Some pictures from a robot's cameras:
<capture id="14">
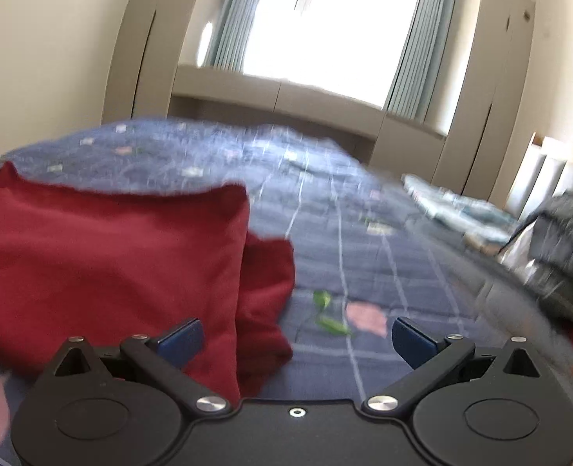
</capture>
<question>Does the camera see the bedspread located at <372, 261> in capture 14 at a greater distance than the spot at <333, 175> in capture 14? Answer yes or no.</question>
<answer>No</answer>
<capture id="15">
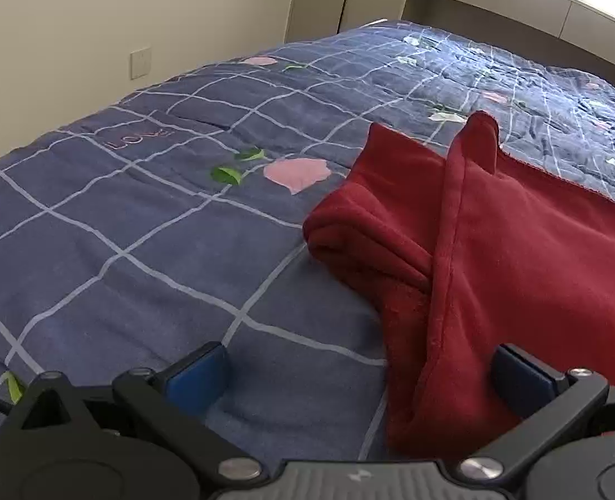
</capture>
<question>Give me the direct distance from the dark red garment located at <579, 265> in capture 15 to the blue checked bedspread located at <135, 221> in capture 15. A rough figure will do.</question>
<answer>24 cm</answer>
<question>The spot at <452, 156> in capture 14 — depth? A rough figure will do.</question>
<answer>175 cm</answer>
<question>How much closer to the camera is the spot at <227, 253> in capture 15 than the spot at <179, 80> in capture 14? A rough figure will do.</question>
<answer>144 cm</answer>
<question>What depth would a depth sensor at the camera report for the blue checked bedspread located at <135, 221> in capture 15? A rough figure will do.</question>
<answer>21 cm</answer>
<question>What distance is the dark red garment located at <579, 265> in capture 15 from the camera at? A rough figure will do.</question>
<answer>19 cm</answer>
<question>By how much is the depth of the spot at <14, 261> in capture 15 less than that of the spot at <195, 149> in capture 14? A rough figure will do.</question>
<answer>56 cm</answer>
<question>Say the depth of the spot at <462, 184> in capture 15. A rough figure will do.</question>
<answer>22 cm</answer>
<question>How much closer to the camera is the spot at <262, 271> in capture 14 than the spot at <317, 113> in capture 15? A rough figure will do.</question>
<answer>11 cm</answer>
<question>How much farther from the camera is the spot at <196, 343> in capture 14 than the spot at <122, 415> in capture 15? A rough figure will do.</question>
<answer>3 cm</answer>
